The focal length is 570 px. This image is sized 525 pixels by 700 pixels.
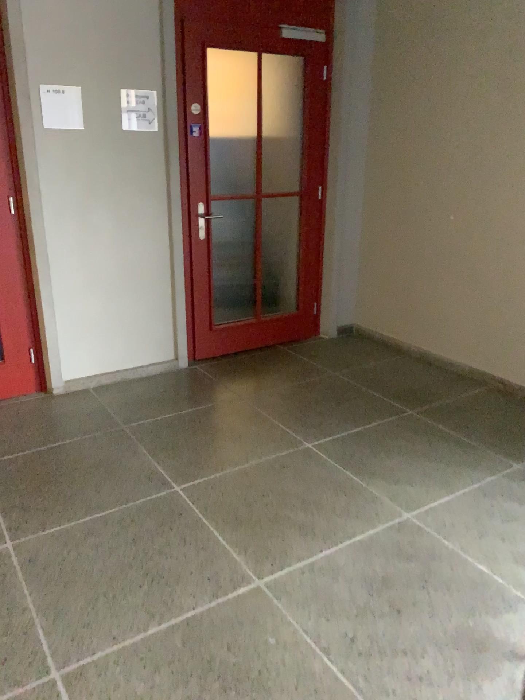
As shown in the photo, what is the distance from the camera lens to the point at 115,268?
348cm

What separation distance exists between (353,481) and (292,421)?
0.65m

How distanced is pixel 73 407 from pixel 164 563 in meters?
1.49

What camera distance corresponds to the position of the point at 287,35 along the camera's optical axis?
371 centimetres

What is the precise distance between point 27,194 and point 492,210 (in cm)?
266

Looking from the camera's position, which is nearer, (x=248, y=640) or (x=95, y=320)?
(x=248, y=640)

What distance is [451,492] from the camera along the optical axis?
8.27 ft

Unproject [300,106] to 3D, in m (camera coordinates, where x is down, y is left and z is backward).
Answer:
(-1.64, -0.28, -4.01)

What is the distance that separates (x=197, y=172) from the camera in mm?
3633

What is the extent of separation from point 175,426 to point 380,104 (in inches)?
105

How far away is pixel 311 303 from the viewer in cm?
443

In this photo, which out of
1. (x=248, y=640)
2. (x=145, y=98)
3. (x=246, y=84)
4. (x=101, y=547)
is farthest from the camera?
(x=246, y=84)

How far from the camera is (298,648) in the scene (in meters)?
1.73

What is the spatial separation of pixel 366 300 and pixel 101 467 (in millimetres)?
2567

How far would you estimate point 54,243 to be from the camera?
10.6ft

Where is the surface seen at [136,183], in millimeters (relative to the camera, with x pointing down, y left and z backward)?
(-944, 740, -3410)

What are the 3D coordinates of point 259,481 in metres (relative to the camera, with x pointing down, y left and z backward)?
(0.63, 0.01, -2.59)

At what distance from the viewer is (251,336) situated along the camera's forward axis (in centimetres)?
422

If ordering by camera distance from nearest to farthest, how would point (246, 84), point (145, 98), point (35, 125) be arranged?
1. point (35, 125)
2. point (145, 98)
3. point (246, 84)

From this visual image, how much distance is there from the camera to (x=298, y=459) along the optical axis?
278 cm

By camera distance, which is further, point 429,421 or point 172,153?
point 172,153

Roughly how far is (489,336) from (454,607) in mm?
2079

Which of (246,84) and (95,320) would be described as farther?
(246,84)
